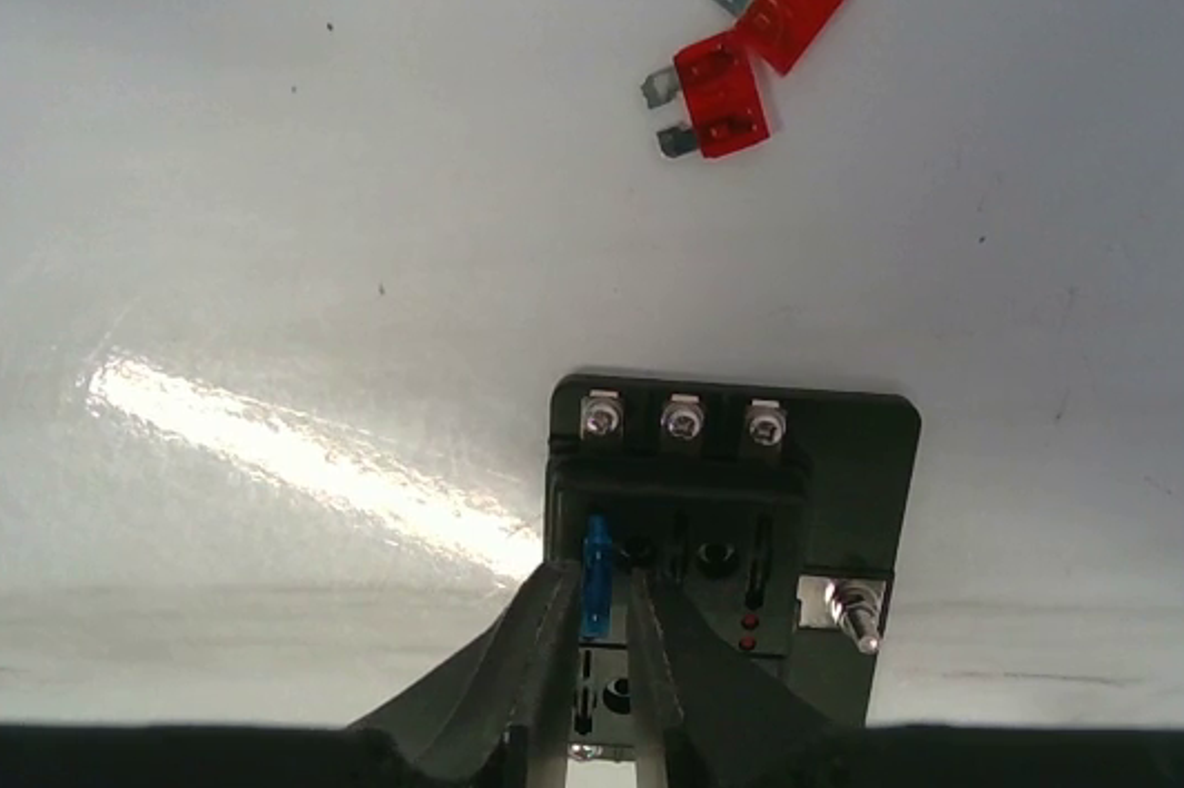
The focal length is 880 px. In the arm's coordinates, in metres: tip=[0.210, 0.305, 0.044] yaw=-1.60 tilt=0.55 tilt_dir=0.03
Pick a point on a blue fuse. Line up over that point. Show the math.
Blue fuse: pixel (599, 555)
Where the gripper would land: (589, 558)
Error right in the picture ≈ 0.002 m
Error up in the picture ≈ 0.001 m
Picture right, in the arm's axes = (cos(yaw), sin(yaw)) = (cos(-1.60), sin(-1.60)) = (-0.029, -1.000)
Picture up, in the arm's axes = (-sin(yaw), cos(yaw)) = (1.000, -0.029)
Move = error right * picture right + error up * picture up = 0.002 * (-0.029, -1.000) + 0.001 * (1.000, -0.029) = (0.001, -0.002) m
New position = tip + move = (0.210, 0.305) + (0.001, -0.002) = (0.211, 0.303) m
Distance to move = sqrt(0.001^2 + (-0.002)^2) = 0.002 m
Lined up already (within 0.02 m)? 0.002 < 0.02, so yes
